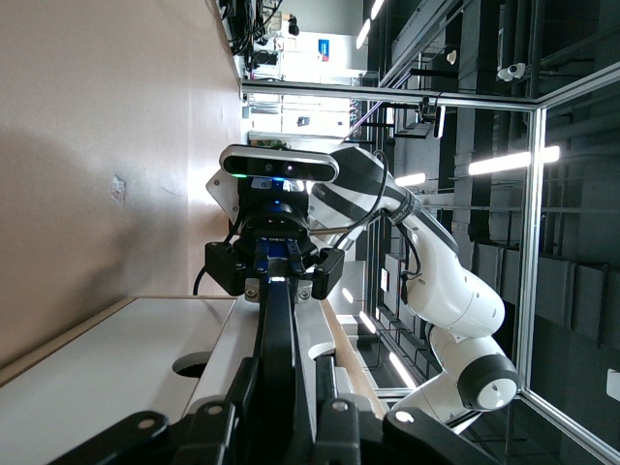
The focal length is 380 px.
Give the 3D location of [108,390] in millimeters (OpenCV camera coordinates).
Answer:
(-112, 85, 205)

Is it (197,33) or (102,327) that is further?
(197,33)

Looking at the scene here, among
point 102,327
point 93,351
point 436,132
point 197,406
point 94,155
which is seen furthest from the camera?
point 436,132

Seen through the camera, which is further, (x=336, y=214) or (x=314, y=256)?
(x=336, y=214)

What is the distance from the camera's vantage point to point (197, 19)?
680mm

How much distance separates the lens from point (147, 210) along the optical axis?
44.5 centimetres

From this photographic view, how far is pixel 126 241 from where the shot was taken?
385mm

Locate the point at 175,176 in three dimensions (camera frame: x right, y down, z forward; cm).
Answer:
(-20.6, -9.0, 56.1)

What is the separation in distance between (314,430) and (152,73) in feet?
1.516

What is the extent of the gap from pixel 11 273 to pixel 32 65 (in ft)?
0.430

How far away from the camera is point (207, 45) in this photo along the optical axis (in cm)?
77.3

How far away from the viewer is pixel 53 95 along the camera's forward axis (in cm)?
25.8

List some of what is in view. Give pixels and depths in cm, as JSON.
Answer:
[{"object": "bar", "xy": [275, 334], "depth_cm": 16.4}]

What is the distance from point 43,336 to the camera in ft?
0.821

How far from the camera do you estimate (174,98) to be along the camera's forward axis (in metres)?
0.548

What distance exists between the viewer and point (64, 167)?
273 mm

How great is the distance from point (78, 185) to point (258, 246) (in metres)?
0.152

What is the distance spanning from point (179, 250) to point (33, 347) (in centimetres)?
35.6
